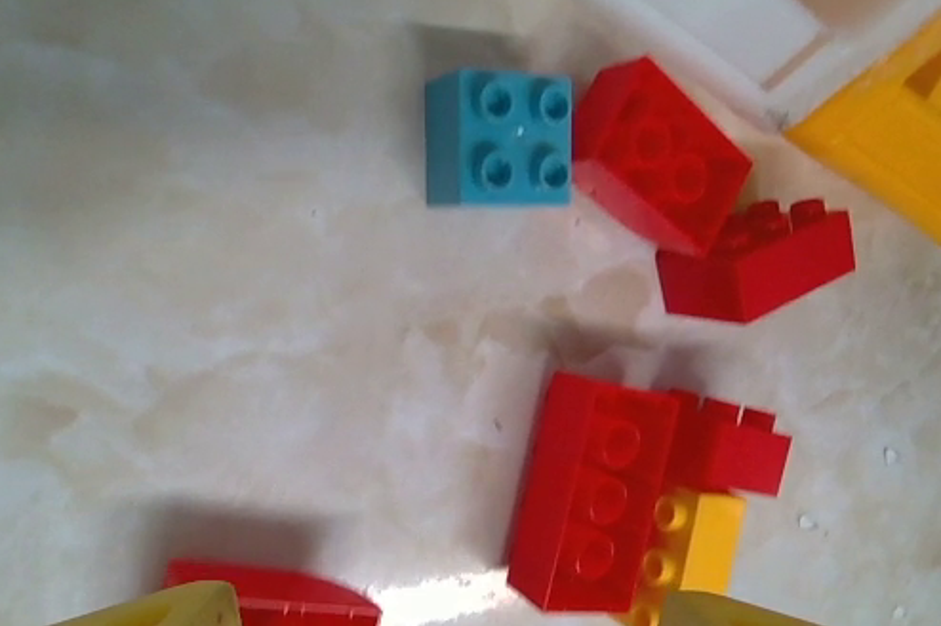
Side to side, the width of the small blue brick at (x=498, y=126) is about 1.4 inches.
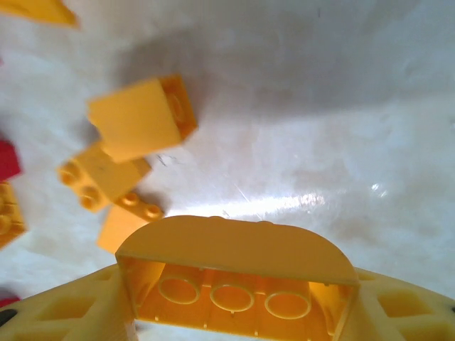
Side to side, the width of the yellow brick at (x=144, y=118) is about 1.2 inches.
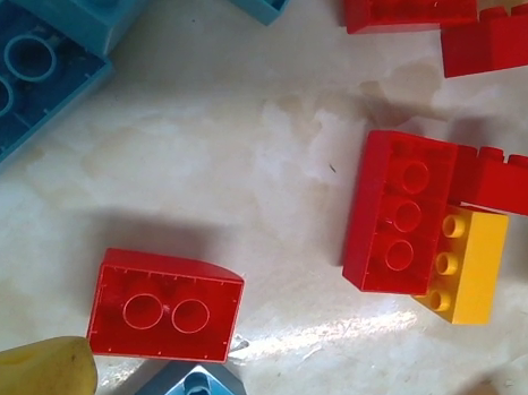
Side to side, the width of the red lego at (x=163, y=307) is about 1.9 inches.
